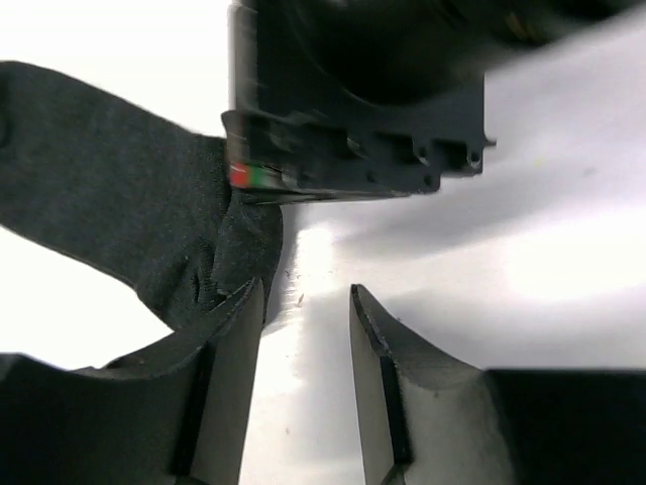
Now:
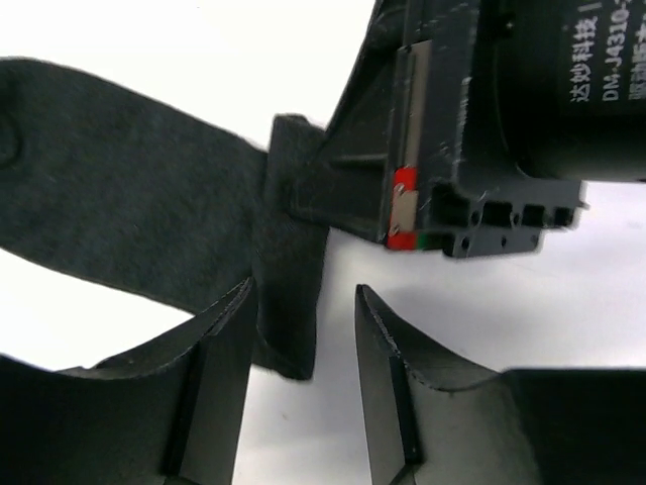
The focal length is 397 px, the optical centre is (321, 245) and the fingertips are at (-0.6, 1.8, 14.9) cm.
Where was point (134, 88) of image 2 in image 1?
[94, 84]
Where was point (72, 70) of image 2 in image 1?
[46, 70]
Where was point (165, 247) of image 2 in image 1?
[108, 221]
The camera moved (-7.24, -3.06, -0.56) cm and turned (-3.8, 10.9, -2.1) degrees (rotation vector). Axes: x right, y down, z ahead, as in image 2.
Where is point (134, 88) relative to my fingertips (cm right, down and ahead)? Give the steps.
Same point in image 1: (94, 84)
Lens distortion: small
Corrected for the turn = (94, 84) rotated by (3.8, -10.9, 2.1) degrees = (-22, 15)
Parallax in x = -22 - 134 = -156 px
Pixels from centre = -22 - 321 = -343 px
Depth = (focal length · move right - pixels from centre · move ahead) / parallax = (397 · (-7.24) - (-343) · (-0.56)) / (-156) = (-2874.28 - 192.08) / (-156) = -3066.36 / (-156) = 19.7 cm
Right of the camera = (x - centre x) · depth / focal length = (134 - 321) · 19.7 / 397 = -9.3 cm
Down from the camera = (y - centre y) · depth / focal length = (88 - 245) · 19.7 / 397 = -7.8 cm
From the fingertips = (right, down, depth) - fingertips = (-9.3, -7.8, 19.7) - (-0.6, 1.8, 14.9) = (-8.7, -9.6, 4.8) cm
Between the fingers? no
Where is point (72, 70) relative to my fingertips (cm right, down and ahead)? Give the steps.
Same point in image 1: (46, 70)
Lens distortion: small
Corrected for the turn = (46, 70) rotated by (3.8, -10.9, 2.1) degrees = (-90, -11)
Parallax in x = -90 - 72 = -162 px
Pixels from centre = -90 - 321 = -411 px
Depth = (focal length · move right - pixels from centre · move ahead) / parallax = (397 · (-7.24) - (-411) · (-0.56)) / (-162) = (-2874.28 - 230.16) / (-162) = -3104.44 / (-162) = 19.2 cm
Right of the camera ≈ -12.3 cm
Down from the camera ≈ -8.5 cm
From the fingertips = (right, down, depth) - fingertips = (-12.3, -8.5, 19.2) - (-0.6, 1.8, 14.9) = (-11.7, -10.3, 4.3) cm
Between the fingers? no
